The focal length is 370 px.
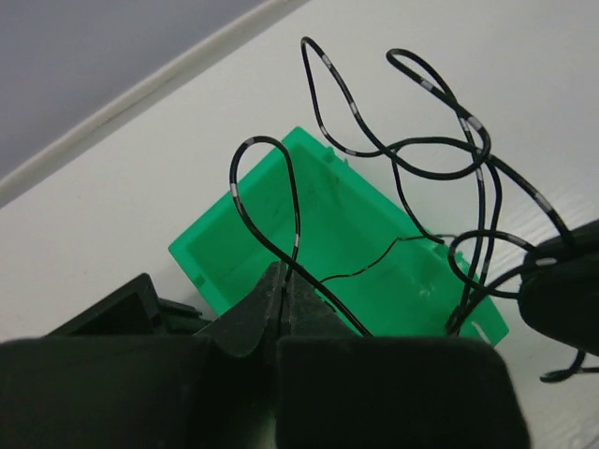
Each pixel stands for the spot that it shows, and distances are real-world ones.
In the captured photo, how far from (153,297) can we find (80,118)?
29.5 centimetres

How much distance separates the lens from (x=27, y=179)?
1.361ft

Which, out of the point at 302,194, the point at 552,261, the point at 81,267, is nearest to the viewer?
the point at 552,261

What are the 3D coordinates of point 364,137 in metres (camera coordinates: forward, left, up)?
(0.317, -0.054, 0.080)

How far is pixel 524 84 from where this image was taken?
296mm

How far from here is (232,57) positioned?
386 millimetres

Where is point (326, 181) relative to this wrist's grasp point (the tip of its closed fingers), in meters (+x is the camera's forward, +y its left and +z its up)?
(0.104, -0.022, 0.050)

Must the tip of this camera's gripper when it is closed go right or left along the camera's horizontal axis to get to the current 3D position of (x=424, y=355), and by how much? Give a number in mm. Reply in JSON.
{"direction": "right", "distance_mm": 17}

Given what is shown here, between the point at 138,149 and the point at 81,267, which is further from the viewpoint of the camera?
the point at 138,149

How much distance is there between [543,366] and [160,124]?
15.37 inches

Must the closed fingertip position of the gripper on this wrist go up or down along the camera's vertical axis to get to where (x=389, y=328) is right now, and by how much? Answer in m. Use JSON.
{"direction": "down", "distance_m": 0.054}

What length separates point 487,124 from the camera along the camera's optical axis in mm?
293

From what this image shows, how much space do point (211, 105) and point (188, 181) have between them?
8.5 cm

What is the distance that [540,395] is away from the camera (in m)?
0.229

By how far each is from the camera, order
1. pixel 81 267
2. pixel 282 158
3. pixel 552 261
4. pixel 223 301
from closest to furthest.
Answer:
pixel 552 261 < pixel 223 301 < pixel 282 158 < pixel 81 267

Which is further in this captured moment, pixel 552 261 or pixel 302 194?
pixel 302 194

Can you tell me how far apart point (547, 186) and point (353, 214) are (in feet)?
0.475

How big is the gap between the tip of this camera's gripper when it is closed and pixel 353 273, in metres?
0.136

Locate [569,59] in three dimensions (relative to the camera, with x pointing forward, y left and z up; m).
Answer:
(0.294, -0.217, 0.138)

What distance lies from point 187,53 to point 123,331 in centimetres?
31.0

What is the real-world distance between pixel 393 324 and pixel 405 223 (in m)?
0.088

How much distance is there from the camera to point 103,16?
0.342 meters

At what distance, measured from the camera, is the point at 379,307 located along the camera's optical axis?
0.870ft

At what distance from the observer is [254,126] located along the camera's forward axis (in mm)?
350

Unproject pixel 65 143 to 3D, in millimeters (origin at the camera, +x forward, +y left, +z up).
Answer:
(415, 271, 99)

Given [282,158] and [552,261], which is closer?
[552,261]

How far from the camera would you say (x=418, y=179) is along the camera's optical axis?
0.293 meters
